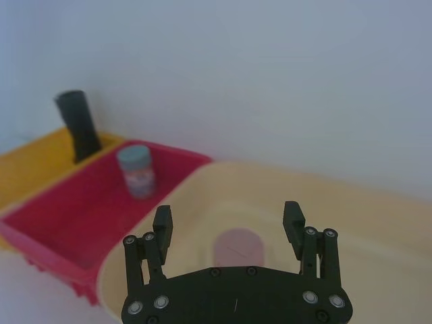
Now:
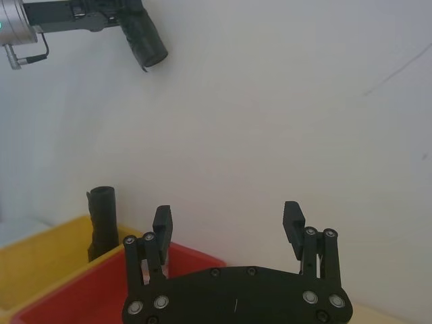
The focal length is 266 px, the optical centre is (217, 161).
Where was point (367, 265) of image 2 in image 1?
[360, 143]
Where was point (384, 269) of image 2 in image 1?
[379, 145]
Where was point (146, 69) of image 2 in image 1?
out of view
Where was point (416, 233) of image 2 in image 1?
[421, 99]
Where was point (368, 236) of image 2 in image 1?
[364, 110]
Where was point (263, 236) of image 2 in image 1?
[248, 125]
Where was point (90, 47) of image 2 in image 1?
out of view
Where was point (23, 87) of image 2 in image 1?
out of view
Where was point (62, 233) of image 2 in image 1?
[43, 146]
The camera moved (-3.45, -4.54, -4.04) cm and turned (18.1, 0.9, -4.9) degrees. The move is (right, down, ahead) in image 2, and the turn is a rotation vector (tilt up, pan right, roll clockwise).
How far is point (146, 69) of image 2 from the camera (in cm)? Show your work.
Same point in image 1: out of view, so can't triangulate
Depth ≈ 45.1 cm
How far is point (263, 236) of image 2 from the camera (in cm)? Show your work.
Same point in image 1: (248, 125)
Lens distortion: small
With the camera's turn undone = (248, 125) rotated by (-18.1, -0.9, 4.9) degrees = (243, 212)
Disparity in y = 212 − 236 = -24 px
Pixels from centre = 212 − 161 = 51 px
Depth = (focal length × move down − pixels from centre × move ahead) / disparity = (266 × (-4.54) − 51 × (-4.04)) / (-24) = (-1207.64 − (-206.04)) / (-24) = -1001.6 / (-24) = 41.7 cm
